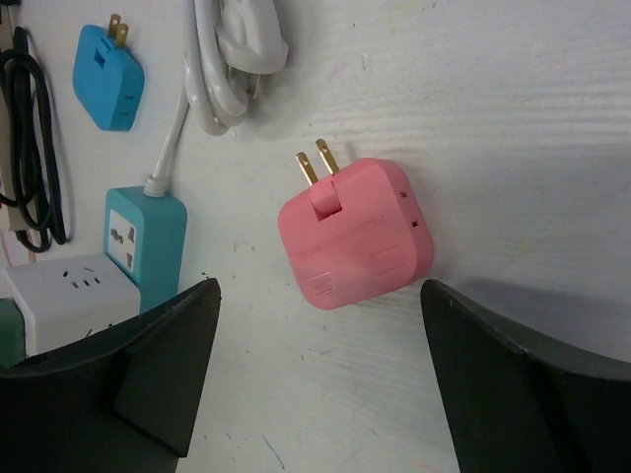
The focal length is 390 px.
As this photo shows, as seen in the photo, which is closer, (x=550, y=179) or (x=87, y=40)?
(x=550, y=179)

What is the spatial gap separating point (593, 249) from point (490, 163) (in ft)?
0.15

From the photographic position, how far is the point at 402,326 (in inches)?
6.89

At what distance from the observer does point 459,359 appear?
10.8cm

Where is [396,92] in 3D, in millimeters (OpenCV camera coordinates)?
(30, -62, 159)

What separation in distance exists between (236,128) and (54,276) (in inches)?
5.70

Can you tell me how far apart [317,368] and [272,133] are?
0.13 metres

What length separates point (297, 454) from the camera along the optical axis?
0.760ft

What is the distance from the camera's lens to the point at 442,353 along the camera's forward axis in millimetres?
125

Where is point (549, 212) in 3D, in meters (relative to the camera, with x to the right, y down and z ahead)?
(0.079, -0.011, 0.134)

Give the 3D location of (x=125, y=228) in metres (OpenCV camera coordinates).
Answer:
(-0.129, -0.009, 0.251)

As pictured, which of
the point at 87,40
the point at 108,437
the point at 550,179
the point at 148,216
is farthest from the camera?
the point at 87,40

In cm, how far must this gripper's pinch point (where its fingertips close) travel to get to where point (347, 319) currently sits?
5.0

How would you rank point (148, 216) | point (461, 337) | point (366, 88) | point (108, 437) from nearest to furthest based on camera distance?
point (108, 437) < point (461, 337) < point (366, 88) < point (148, 216)

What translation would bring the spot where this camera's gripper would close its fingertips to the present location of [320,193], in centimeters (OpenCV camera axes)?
(0.0, -3.9, 2.1)

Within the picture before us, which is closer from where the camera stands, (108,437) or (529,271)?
(108,437)

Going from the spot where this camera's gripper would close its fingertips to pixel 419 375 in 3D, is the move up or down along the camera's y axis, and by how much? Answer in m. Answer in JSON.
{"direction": "down", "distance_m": 0.042}

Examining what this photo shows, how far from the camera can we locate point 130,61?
0.26 meters

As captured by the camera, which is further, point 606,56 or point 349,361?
point 349,361

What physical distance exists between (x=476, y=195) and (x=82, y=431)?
13.8cm

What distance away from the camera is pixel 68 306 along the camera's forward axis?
218mm

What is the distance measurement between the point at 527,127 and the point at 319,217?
0.09 m

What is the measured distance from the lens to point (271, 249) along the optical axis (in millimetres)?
217

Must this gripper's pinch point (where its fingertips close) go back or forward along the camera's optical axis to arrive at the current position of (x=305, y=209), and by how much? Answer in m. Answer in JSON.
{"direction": "forward", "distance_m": 0.025}

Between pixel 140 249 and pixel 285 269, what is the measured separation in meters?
0.10

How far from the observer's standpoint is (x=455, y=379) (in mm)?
111

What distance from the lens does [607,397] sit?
5.2 centimetres
